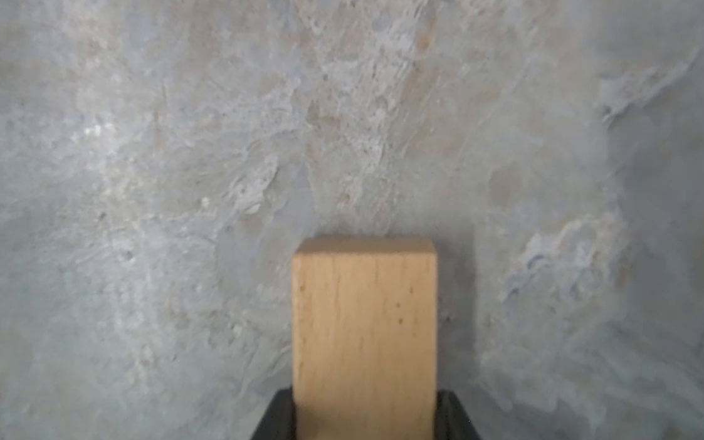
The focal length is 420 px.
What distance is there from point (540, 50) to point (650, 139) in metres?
0.03

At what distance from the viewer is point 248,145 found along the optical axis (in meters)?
0.10

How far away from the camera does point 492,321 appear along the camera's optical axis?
0.11 meters

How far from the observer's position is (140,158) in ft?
0.34

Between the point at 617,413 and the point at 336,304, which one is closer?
the point at 336,304

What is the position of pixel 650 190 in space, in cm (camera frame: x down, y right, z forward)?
(-0.7, 7.3, 9.9)

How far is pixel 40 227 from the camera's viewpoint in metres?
0.11

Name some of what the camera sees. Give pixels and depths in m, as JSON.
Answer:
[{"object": "tan block", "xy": [365, 353], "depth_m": 0.089}]

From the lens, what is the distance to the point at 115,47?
0.327 feet

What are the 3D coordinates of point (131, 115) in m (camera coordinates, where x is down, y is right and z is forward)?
(-0.024, -0.053, 0.102)

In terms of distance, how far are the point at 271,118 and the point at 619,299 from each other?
0.10 m

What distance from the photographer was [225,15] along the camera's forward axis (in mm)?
97

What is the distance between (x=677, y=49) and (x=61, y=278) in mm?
158

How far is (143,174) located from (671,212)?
0.13 meters

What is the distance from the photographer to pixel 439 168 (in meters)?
0.10

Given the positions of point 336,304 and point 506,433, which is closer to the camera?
point 336,304

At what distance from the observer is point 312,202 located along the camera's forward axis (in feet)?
0.34
